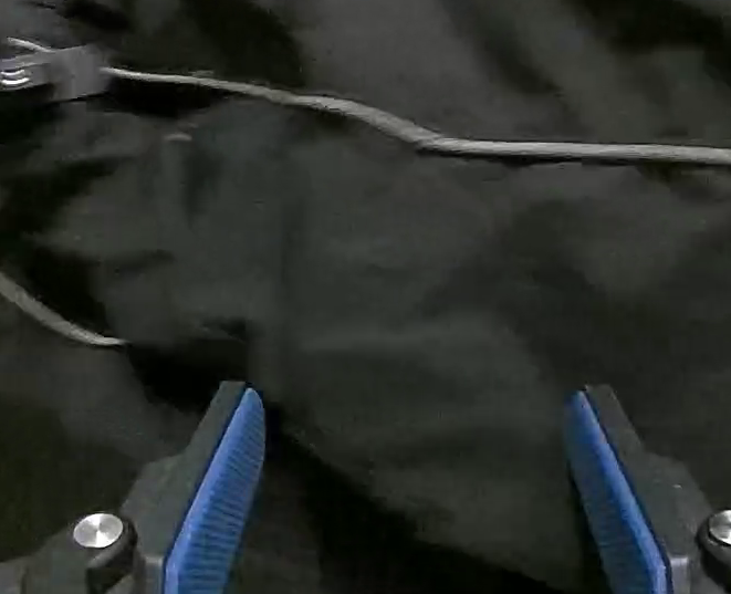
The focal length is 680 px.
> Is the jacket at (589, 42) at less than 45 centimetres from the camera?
yes
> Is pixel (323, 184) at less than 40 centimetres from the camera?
yes
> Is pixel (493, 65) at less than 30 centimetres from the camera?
yes
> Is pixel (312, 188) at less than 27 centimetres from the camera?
yes
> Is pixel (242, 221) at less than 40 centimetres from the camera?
yes
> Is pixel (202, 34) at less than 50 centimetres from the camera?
yes
